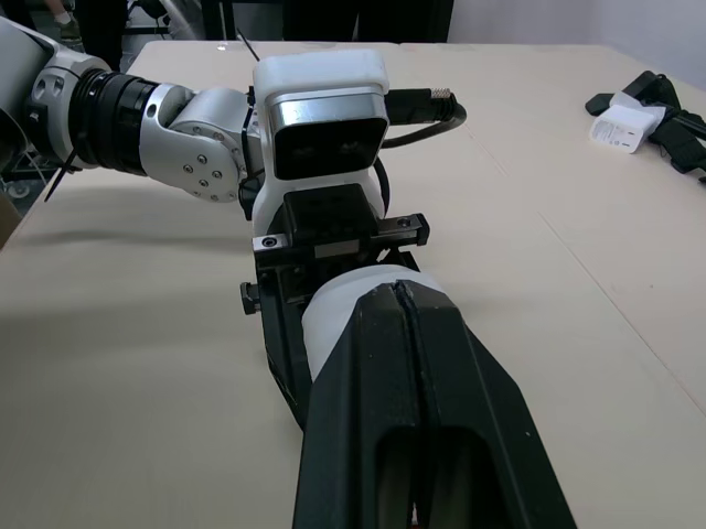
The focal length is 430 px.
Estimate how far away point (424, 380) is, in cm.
6.3
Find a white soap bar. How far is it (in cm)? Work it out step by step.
Location: (621, 127)
Opposite edges: (596, 118), (646, 135)
Apparent size = sqrt((646 - 596)^2 + (135 - 118)^2) = 53 px
True size: about 4.9 cm
Depth = focal length * true size / apparent size = 430 * 4.9 / 53 = 39.8 cm
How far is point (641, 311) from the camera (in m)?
0.27
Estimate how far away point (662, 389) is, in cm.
22.8
